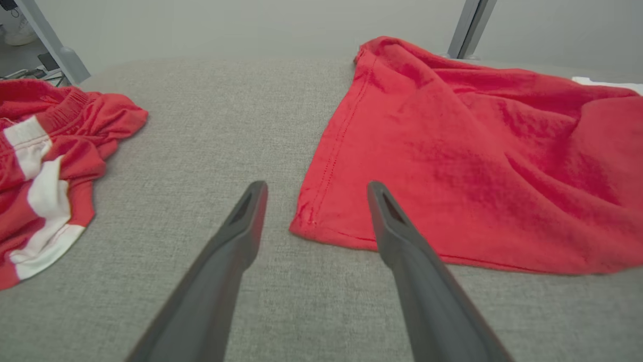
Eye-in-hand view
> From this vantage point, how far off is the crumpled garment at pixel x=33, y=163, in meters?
Its depth is about 0.177 m.
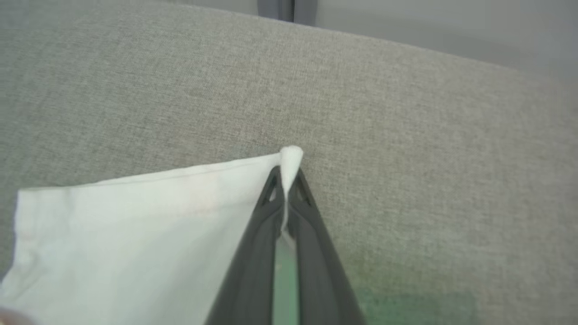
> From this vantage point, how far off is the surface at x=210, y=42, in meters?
Its depth is about 0.138 m.
